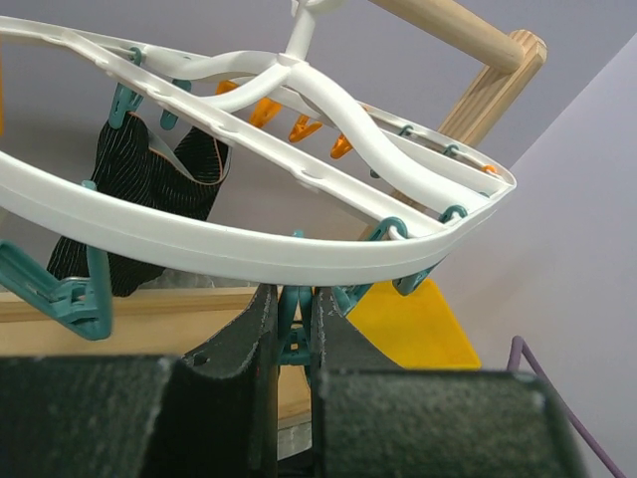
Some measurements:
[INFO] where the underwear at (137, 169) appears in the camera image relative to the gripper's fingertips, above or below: above
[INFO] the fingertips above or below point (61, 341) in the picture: above
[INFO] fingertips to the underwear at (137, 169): 33.4 centimetres
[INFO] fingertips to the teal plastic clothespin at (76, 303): 9.5 centimetres
